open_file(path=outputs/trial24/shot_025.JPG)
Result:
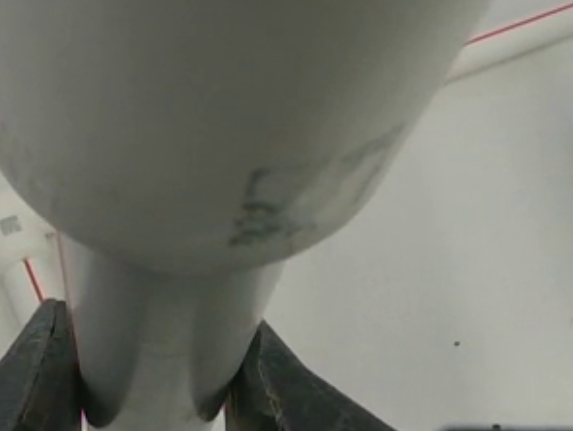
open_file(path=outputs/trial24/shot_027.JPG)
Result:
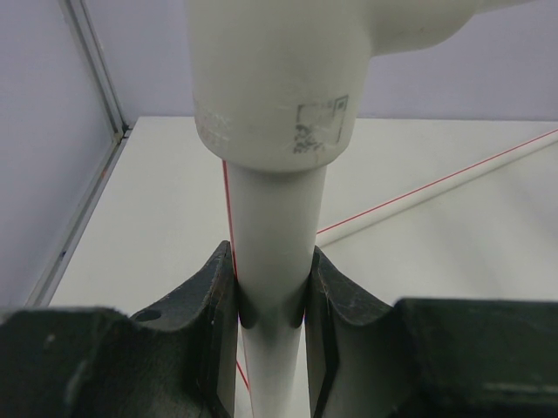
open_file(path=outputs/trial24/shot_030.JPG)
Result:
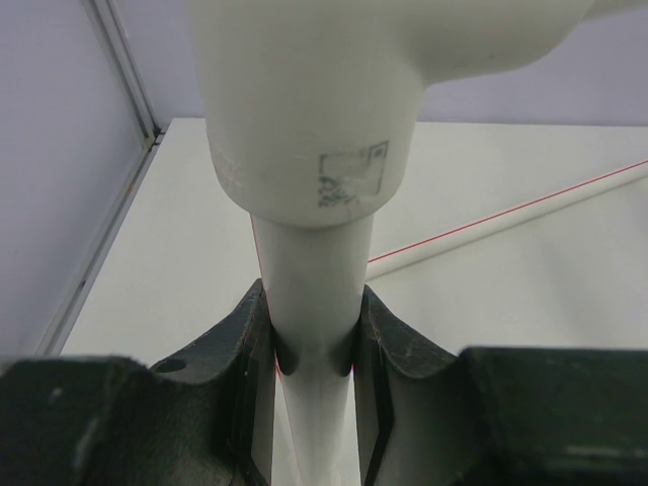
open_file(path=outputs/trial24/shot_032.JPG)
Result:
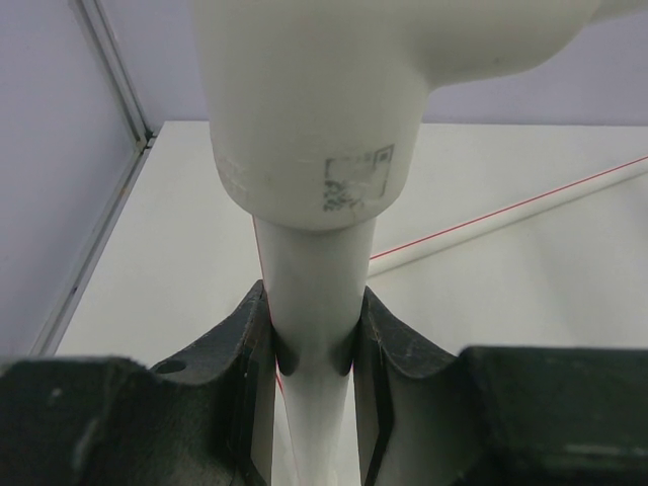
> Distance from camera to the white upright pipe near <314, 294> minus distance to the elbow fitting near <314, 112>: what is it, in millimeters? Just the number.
38
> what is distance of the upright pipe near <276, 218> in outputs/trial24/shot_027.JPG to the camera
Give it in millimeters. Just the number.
87
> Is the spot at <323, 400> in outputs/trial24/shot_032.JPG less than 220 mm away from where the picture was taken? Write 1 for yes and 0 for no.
1
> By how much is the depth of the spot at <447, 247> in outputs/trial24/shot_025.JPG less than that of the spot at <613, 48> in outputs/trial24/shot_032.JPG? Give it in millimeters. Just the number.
109
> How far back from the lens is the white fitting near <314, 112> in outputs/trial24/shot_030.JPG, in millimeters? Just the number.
58
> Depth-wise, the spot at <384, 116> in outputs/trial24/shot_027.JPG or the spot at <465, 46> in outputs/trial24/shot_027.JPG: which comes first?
spot at <465, 46> in outputs/trial24/shot_027.JPG
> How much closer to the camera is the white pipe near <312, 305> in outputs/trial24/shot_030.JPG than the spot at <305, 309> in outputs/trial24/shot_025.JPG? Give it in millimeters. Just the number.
332
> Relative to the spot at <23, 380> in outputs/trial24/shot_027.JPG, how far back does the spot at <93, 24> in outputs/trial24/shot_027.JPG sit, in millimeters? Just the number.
556
